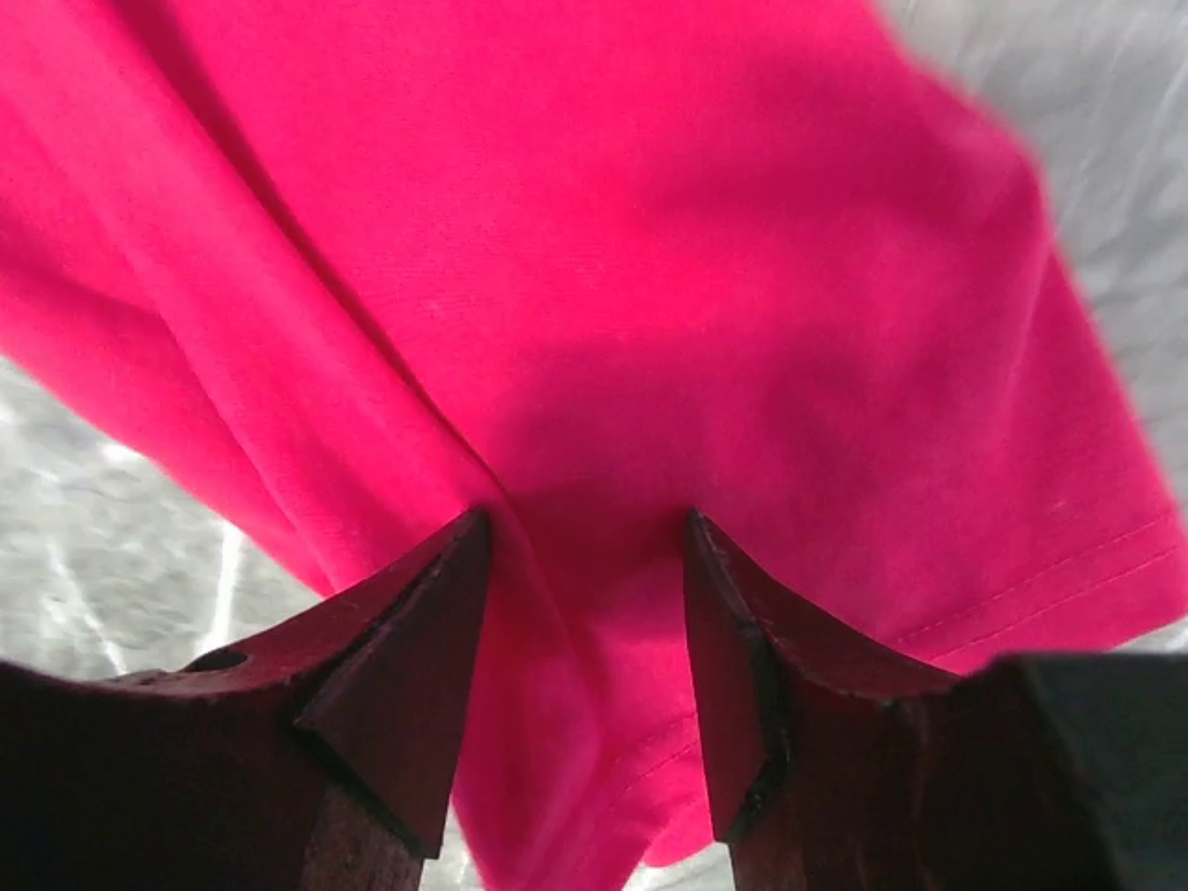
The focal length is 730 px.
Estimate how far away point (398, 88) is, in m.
0.12
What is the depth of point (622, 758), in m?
0.18
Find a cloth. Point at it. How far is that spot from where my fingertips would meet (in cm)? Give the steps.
Where the fingertips would meet: at (582, 532), depth ≈ 14.9 cm
Cloth: at (587, 270), depth ≈ 13.2 cm
Ahead = object depth − fingertip depth = 13.2 − 14.9 = -1.7 cm
Right of the fingertips ≈ 0.1 cm
Down from the fingertips ≈ -4.9 cm
Straight-line distance = √(ahead² + right² + down²) = √((-1.7)² + 0.1² + (-4.9)²) = 5.2 cm
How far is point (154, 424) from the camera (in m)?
0.14
